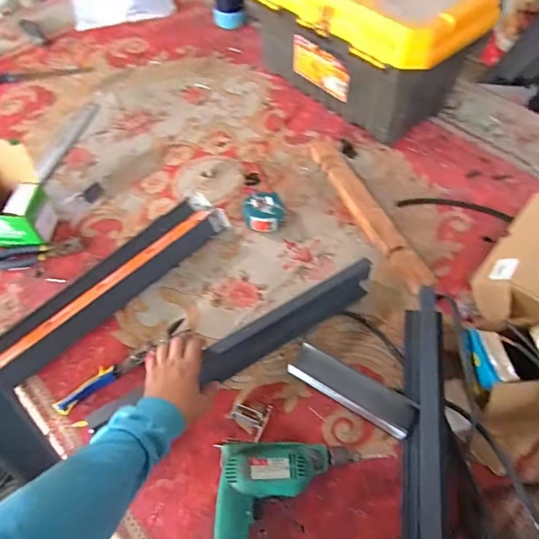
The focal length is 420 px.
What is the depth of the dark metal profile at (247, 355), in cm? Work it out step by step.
Opposite edges: (92, 432), (370, 273)
Real size ≈ 52.7 cm
Size in pixels = √((370 - 92)² + (432 - 273)²) = 320 px
Depth = focal length · real size / size in pixels = 420 · 52.7 / 320 = 69.2 cm
